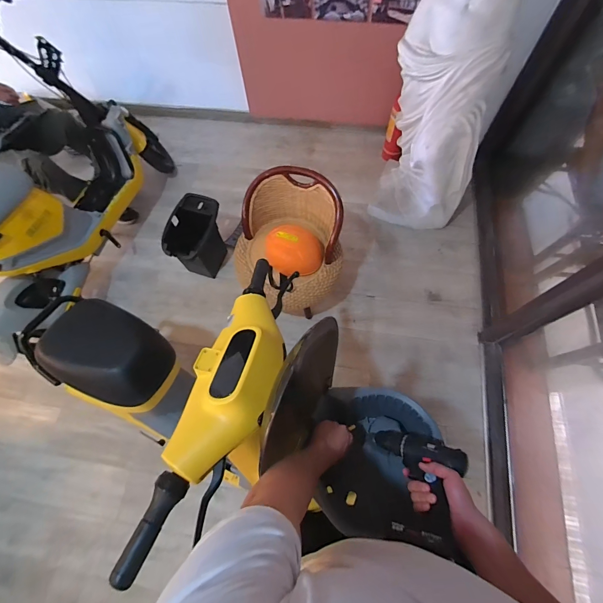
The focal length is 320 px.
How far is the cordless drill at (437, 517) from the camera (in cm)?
59.1
